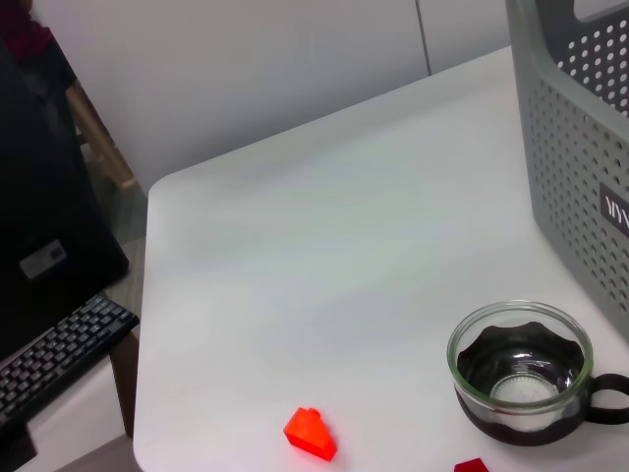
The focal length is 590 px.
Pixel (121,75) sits 674 mm from the camera.
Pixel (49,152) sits 654 mm from the camera.
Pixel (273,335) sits 448 mm from the camera.
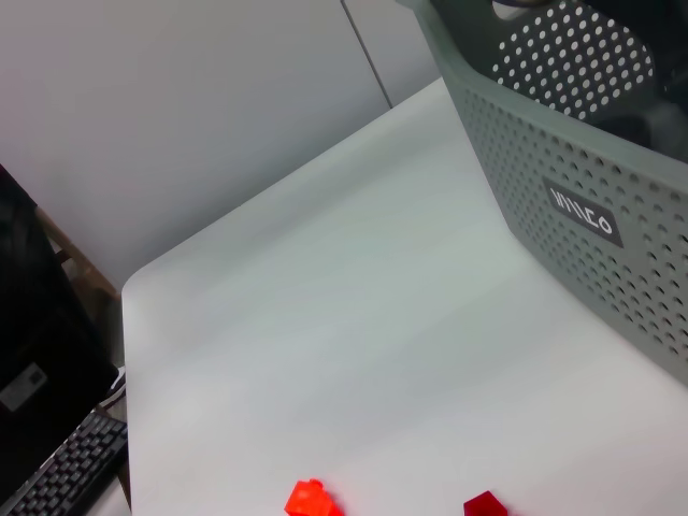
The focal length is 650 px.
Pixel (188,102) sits 691 mm from the camera.
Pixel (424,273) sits 487 mm from the camera.
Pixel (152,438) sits 490 mm from the camera.
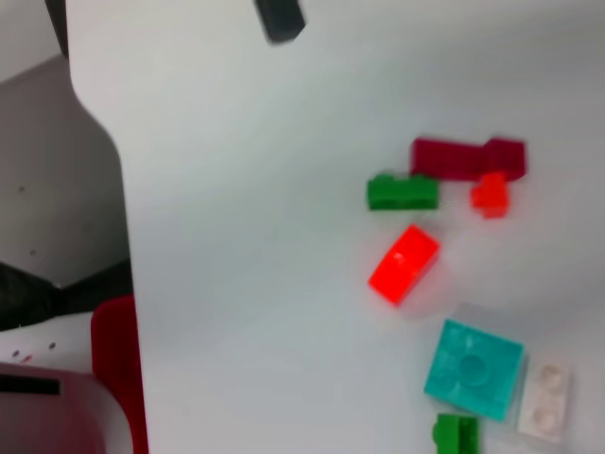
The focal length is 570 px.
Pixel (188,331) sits 261 mm from the camera.
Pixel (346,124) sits 280 mm from the camera.
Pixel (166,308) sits 266 mm from the camera.
